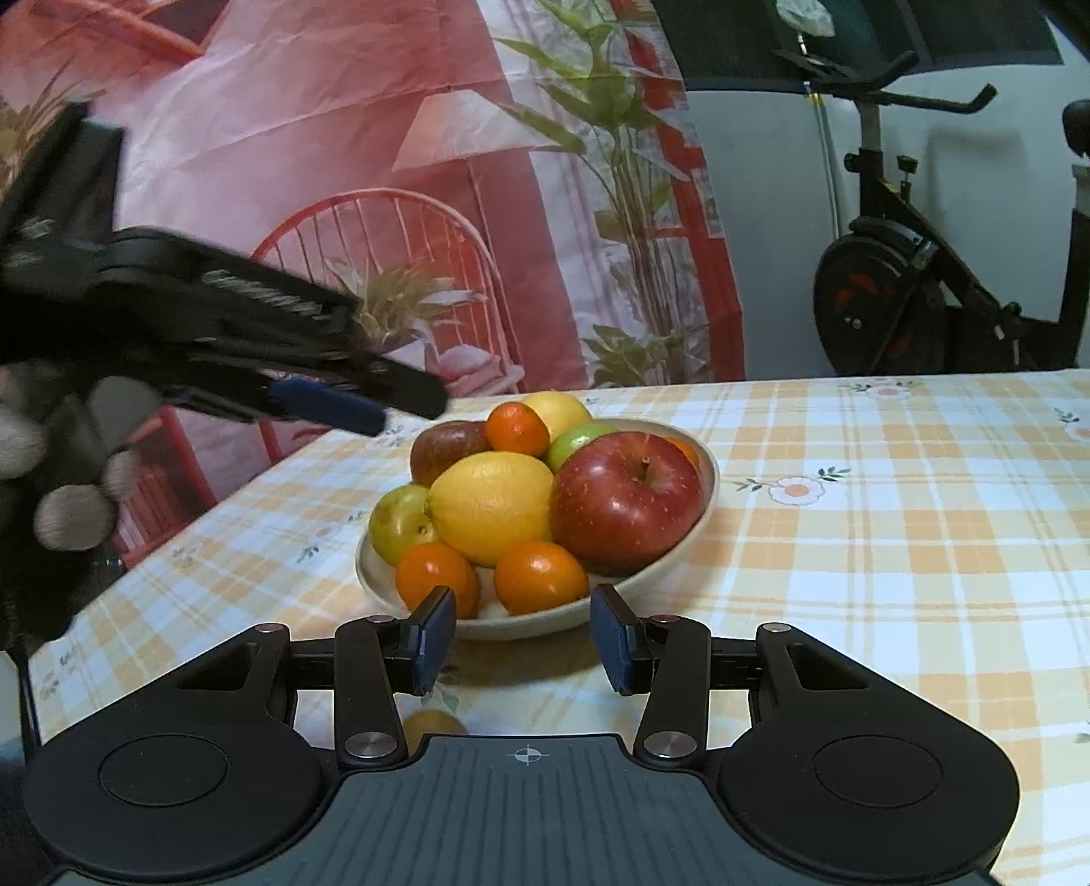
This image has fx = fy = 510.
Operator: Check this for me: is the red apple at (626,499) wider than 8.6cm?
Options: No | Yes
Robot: No
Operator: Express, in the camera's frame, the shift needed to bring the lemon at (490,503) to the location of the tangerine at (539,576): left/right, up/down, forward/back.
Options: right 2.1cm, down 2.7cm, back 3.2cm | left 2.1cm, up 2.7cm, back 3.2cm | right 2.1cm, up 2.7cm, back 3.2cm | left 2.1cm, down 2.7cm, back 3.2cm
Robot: right 2.1cm, down 2.7cm, back 3.2cm
